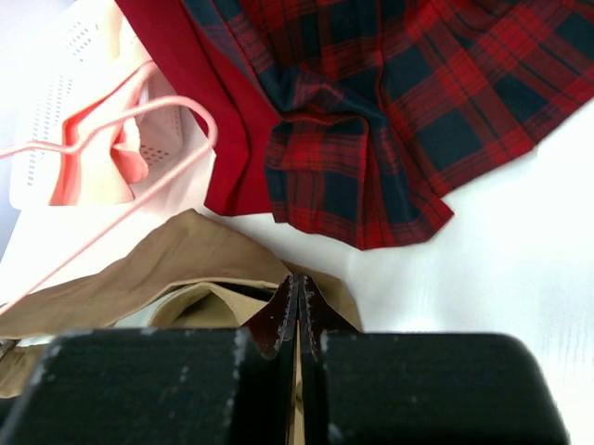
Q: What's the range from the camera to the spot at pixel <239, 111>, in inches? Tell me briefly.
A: It's 15.1 inches away.
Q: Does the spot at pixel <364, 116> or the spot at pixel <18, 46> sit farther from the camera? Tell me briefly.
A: The spot at pixel <18, 46> is deeper.
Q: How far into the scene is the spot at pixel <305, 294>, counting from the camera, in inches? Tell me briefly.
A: Depth: 4.8 inches.
